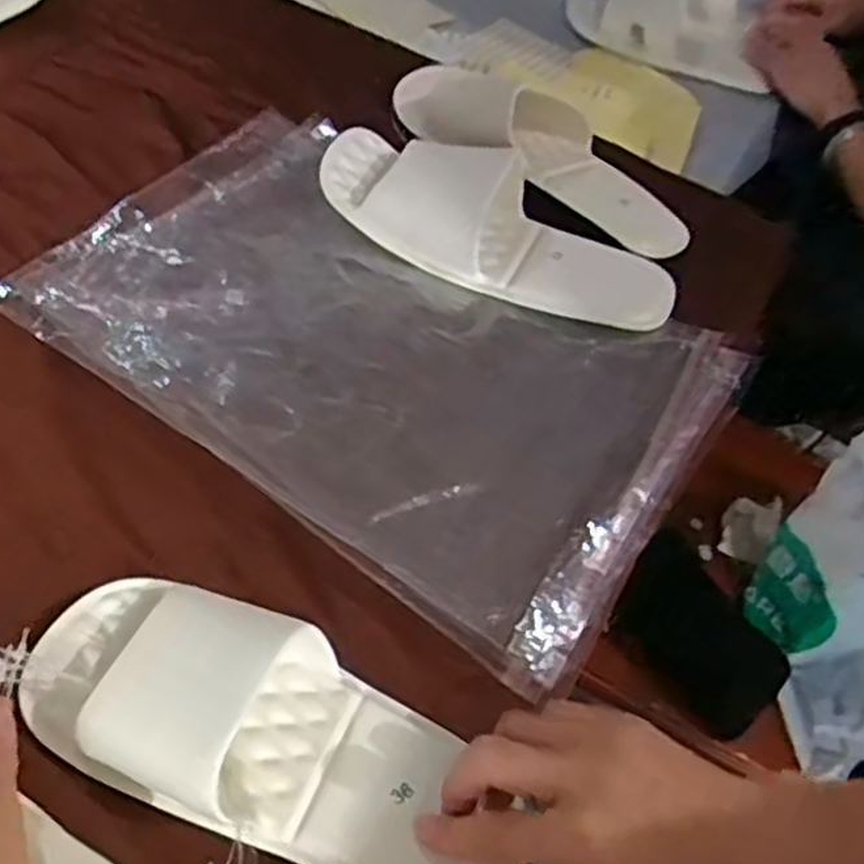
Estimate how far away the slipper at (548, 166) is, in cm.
64.3
